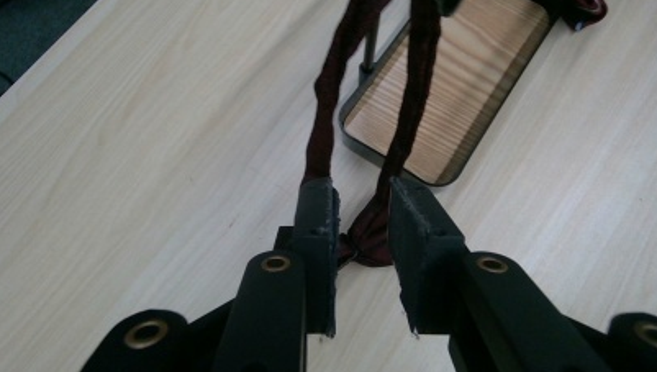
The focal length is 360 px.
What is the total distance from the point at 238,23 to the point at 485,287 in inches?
13.09

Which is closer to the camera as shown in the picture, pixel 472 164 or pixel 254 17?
pixel 472 164

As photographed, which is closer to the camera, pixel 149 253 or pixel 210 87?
pixel 149 253

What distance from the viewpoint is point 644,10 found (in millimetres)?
302

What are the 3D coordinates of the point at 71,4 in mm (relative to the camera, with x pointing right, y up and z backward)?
(-912, 646, -1259)

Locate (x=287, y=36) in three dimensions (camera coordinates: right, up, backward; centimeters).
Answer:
(-3.7, 13.5, -32.1)

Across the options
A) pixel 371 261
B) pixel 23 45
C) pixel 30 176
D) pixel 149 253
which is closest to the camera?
pixel 371 261

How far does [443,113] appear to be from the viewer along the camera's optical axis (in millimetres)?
283

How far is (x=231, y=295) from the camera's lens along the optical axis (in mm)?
269

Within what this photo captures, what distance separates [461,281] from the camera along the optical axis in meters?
0.073

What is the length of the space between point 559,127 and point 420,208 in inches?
10.22

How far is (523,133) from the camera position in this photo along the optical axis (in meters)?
0.283

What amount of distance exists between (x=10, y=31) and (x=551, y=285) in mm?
1733

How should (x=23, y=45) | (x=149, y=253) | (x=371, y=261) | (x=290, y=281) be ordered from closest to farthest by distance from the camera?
(x=290, y=281) < (x=371, y=261) < (x=149, y=253) < (x=23, y=45)

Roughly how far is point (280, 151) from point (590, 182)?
0.798 ft

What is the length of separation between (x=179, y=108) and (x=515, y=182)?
0.285 metres

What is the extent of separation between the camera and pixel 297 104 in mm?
303

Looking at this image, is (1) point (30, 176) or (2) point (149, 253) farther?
(1) point (30, 176)

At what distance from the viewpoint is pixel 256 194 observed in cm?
28.7

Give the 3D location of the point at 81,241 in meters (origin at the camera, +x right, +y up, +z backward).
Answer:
(-0.201, -0.045, -0.289)

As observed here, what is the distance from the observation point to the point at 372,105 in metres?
0.287

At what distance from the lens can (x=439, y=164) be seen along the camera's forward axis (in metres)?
0.273
